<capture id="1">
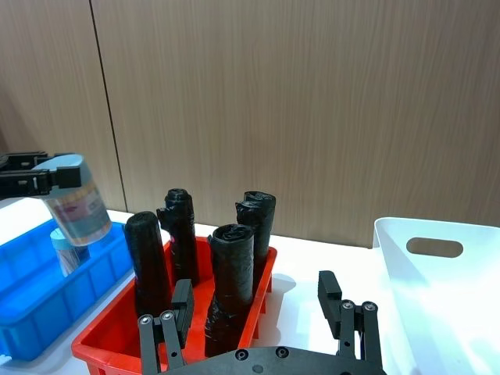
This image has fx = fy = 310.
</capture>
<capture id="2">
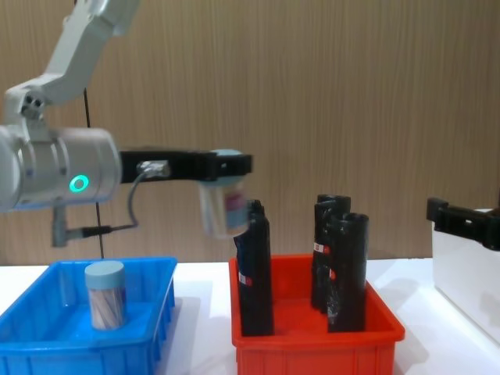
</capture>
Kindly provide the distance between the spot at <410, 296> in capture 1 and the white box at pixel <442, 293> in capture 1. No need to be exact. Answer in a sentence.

The spot at <410, 296> in capture 1 and the white box at pixel <442, 293> in capture 1 are 0.05 m apart.

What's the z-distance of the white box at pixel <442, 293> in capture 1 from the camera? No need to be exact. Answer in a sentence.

The white box at pixel <442, 293> in capture 1 is at a depth of 0.47 m.

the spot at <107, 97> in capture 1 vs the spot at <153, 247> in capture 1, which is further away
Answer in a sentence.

Comparing the spot at <107, 97> in capture 1 with the spot at <153, 247> in capture 1, the object at greater depth is the spot at <107, 97> in capture 1.

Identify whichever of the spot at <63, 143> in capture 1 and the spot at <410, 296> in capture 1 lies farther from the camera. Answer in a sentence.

Of the spot at <63, 143> in capture 1 and the spot at <410, 296> in capture 1, the one farther from the camera is the spot at <63, 143> in capture 1.

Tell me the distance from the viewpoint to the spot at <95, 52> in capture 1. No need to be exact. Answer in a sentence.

Measured from the camera, the spot at <95, 52> in capture 1 is 0.63 m away.

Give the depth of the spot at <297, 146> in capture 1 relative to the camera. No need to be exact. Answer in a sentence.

From where the picture was taken, the spot at <297, 146> in capture 1 is about 0.58 m away.

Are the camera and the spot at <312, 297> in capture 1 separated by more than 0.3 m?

Yes

